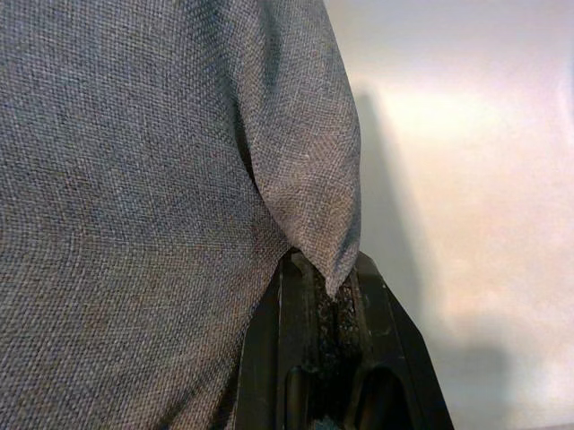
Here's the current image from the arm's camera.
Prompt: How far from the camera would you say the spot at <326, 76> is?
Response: Approx. 3.5 inches.

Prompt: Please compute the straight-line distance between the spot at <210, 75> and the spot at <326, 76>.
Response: Approx. 1.1 inches.

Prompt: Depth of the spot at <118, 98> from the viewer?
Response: Approx. 3.0 inches.

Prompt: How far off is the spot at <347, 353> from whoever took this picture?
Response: Approx. 2.7 inches.

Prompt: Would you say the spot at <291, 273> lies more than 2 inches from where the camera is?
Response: Yes.

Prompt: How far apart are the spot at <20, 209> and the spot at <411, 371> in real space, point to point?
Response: Approx. 3.0 inches.

